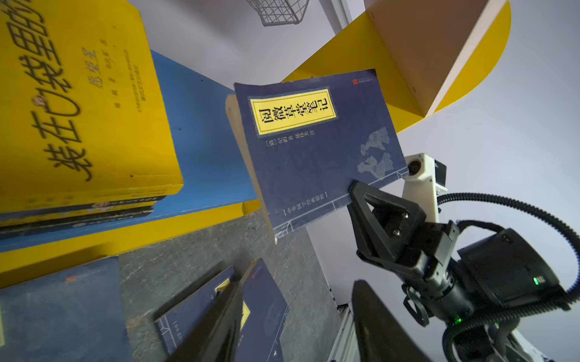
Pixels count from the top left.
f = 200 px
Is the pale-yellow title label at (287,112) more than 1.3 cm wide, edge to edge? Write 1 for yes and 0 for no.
1
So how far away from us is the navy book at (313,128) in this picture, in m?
about 0.187 m
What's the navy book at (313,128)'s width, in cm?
about 11.6 cm
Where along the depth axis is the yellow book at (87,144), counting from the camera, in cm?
about 11.3 cm
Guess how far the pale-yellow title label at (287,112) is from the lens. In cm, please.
about 17.9 cm
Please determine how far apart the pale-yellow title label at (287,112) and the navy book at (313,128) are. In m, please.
about 0.028 m
